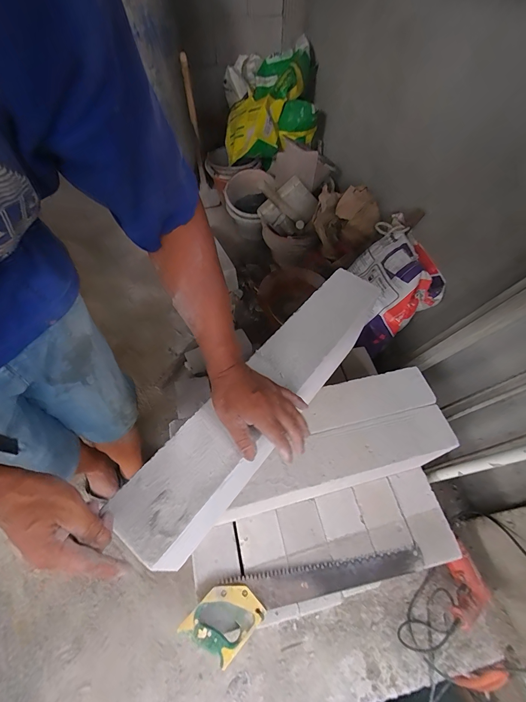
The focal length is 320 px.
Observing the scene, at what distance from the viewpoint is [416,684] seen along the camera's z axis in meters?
0.767

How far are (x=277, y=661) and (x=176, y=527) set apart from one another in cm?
66.7

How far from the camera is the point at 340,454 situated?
26.11 inches

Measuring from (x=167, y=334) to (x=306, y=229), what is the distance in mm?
684

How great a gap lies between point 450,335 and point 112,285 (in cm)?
128.1

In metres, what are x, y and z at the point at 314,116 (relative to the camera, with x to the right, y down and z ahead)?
(0.227, -1.036, 1.433)

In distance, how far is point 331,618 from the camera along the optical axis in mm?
829

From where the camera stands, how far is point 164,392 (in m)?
1.161

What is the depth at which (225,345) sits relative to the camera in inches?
17.04

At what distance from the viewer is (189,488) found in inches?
16.61

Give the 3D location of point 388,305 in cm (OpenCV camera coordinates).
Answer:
(38.5, -14.0, 99.3)

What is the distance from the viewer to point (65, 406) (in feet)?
1.970

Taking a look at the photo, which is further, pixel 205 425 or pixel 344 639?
pixel 344 639

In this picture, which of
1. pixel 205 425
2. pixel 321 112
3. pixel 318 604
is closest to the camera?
pixel 205 425

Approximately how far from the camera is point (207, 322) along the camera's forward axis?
41.6 centimetres

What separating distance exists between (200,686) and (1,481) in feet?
2.628

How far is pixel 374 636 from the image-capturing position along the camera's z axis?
81.5 centimetres

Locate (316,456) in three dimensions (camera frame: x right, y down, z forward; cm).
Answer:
(10.8, 21.2, 65.6)

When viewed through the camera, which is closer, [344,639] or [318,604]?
[318,604]

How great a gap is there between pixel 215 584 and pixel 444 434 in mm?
583

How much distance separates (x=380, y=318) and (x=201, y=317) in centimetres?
78.0

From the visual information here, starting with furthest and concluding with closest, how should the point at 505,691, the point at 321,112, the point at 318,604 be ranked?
the point at 321,112
the point at 505,691
the point at 318,604

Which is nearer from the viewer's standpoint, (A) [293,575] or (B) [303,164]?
(A) [293,575]
